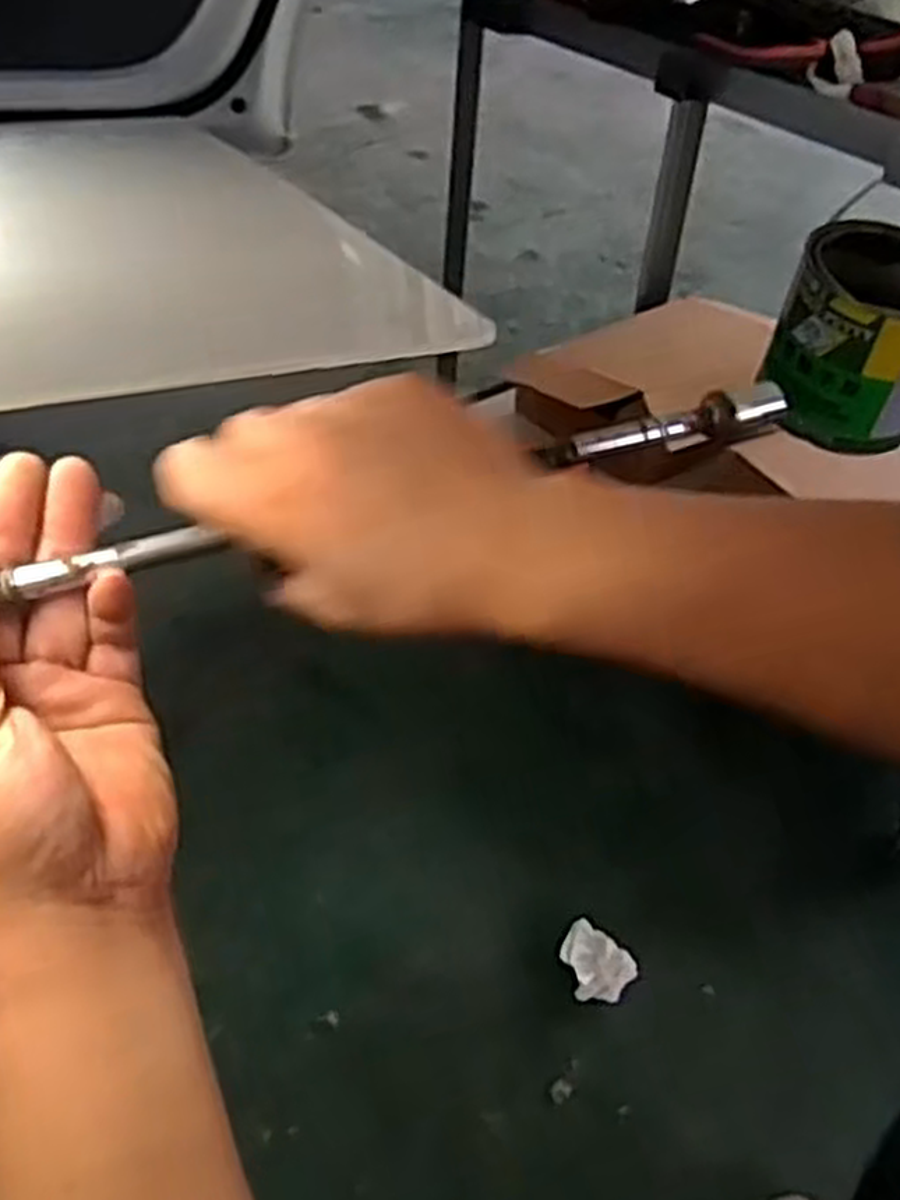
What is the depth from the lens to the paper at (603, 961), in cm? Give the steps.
Edge pixels: (565, 933), (630, 984)
Physical span parallel to the image plane ≈ 8.0 cm
Span in the image = √((630 - 565)² + (984 - 933)²) = 83 px
Focal length ≈ 1060 px
Distance = focal length · physical span / span in the image = 1060 · 8.0 / 83 = 102.2 cm
